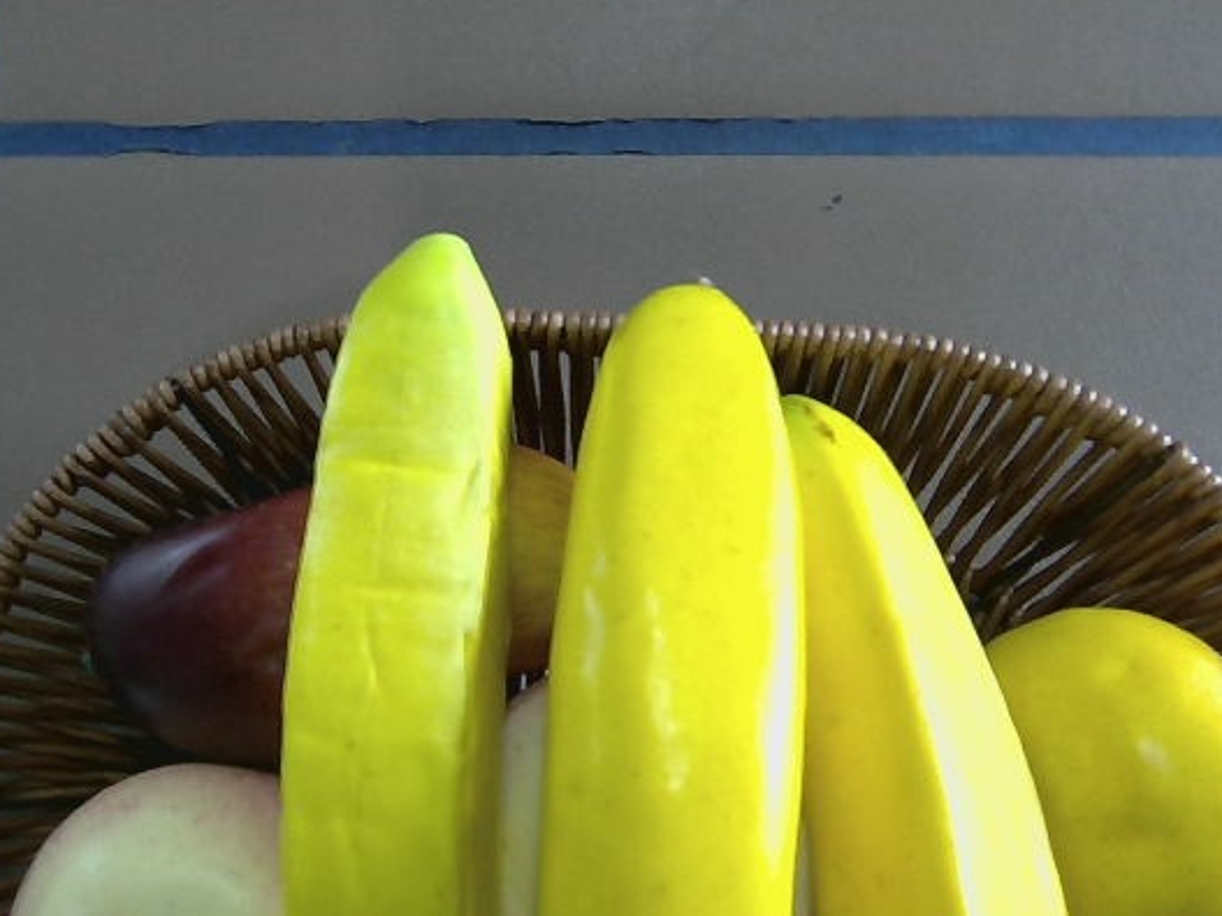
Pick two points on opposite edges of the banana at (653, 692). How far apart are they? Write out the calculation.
Real span ~ 3.7 cm
Endpoints: (551, 687), (799, 701)
Span in the image = sqrt((799 - 551)**2 + (701 - 687)**2) = 248 px
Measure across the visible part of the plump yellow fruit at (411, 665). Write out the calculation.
Real span ~ 3.7 cm
Endpoints: (288, 665), (504, 665)
Span in the image = 504 - 288 = 216 px
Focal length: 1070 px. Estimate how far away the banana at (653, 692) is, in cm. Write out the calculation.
Distance from the camera = focal length * real span / span in the image = 1070 * 3.7 / 248 = 16.0 cm
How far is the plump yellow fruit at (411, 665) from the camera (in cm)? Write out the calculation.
Distance from the camera = focal length * real span / span in the image = 1070 * 3.7 / 216 = 18.3 cm
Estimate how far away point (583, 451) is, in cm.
19.0
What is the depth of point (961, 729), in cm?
17.0
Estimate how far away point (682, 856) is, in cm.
14.9
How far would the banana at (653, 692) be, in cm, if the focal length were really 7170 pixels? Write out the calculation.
Distance from the camera = focal length * real span / span in the image = 7170 * 3.7 / 248 = 107.0 cm
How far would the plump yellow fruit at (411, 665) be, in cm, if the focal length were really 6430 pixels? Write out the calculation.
Distance from the camera = focal length * real span / span in the image = 6430 * 3.7 / 216 = 110.1 cm
